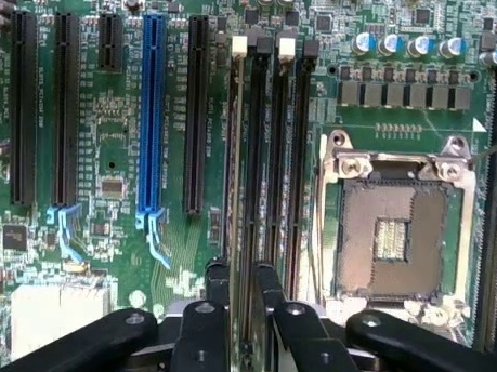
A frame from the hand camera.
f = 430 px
Give me the range from the camera to the empty processor socket. A rough figure will do.
Depth: 20 cm.
What width must the gripper clear to close on the empty processor socket? A rough figure will do.
Around 5 cm, I'd say.
What's the camera's distance to the ram? A rough figure will do.
Approximately 20 cm.
